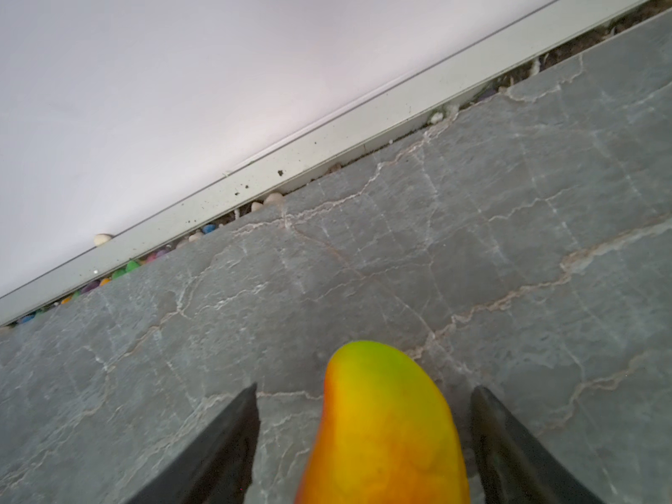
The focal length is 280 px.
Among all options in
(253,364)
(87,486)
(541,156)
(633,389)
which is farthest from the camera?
(87,486)

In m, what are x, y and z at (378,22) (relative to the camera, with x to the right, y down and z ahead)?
(0.018, -0.088, 0.112)

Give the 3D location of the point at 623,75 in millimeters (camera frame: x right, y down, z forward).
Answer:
(109, -62, 94)

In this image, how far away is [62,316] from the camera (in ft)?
0.606

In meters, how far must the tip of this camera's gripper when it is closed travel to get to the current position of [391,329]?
0.028

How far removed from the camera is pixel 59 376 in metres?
0.176

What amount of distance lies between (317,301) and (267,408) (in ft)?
0.151

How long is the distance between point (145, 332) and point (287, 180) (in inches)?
4.09

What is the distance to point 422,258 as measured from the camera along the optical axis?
0.362 feet

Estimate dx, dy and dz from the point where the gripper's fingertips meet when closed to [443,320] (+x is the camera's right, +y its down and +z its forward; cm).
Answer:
(3.2, -2.4, 0.8)

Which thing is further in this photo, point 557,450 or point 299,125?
point 299,125

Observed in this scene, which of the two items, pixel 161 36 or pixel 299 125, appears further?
pixel 299 125

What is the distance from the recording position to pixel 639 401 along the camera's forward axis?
7.8 cm

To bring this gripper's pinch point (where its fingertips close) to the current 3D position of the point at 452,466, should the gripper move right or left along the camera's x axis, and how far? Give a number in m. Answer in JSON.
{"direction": "right", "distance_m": 0.022}

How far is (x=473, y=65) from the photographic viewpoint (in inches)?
4.73

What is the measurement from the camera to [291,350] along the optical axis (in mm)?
124

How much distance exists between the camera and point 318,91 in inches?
5.25

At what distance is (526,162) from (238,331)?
13.9cm

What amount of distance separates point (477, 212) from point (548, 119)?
0.044 m

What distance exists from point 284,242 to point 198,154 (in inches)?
2.53

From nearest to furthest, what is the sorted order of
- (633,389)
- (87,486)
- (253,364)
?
1. (633,389)
2. (253,364)
3. (87,486)

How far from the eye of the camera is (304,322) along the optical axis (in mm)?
124

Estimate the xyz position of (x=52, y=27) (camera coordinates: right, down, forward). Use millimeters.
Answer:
(-87, -66, 96)

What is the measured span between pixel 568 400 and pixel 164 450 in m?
0.166

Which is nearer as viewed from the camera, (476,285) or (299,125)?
(476,285)

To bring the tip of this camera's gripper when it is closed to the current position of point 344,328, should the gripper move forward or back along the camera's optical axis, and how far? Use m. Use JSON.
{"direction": "forward", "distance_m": 0.022}

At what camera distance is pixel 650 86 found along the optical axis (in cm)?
9.0
